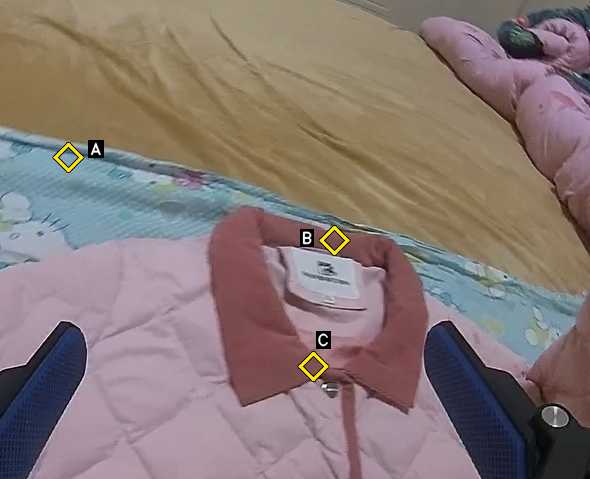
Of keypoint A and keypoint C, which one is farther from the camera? keypoint A
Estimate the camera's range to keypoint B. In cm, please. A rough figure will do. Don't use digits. forty-seven centimetres
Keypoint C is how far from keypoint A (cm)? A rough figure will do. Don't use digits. thirty-six centimetres
